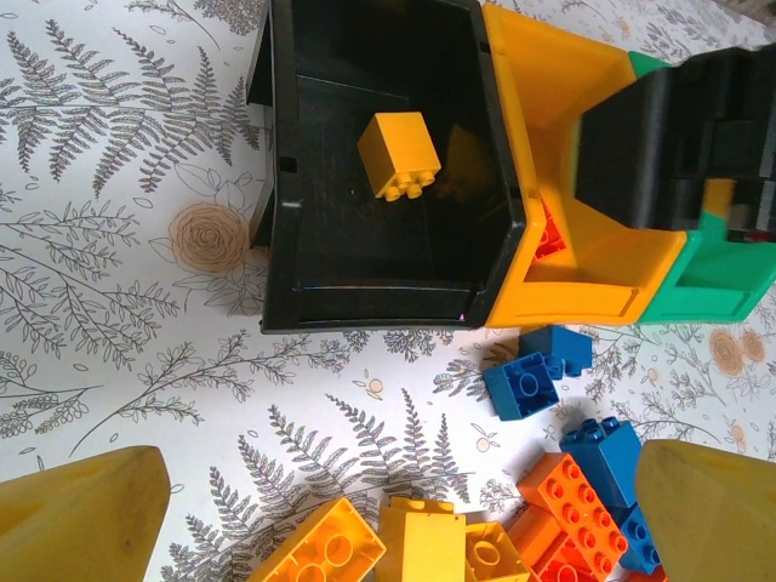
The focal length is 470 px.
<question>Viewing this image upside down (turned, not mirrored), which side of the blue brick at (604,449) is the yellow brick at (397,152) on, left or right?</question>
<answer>right</answer>
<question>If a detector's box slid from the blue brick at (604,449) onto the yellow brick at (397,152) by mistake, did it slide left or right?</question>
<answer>left</answer>
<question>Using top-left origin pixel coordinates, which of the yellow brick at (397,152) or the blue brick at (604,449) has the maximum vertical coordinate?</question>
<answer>the blue brick</answer>
